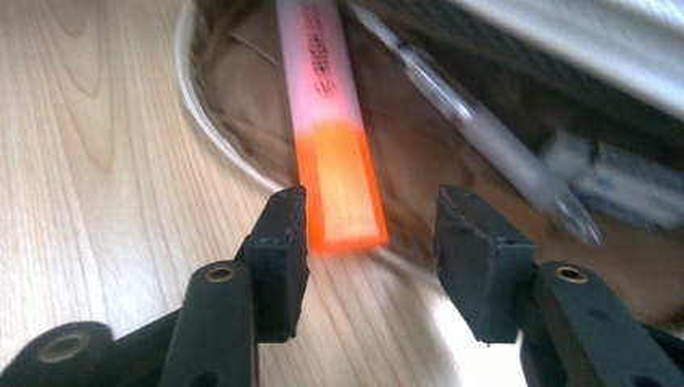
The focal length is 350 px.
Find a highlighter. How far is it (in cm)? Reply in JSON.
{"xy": [346, 216], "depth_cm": 10.5}
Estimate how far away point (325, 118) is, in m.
0.121
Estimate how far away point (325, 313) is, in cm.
11.7
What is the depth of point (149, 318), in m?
0.117
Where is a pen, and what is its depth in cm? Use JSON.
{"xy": [539, 186], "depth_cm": 11.3}
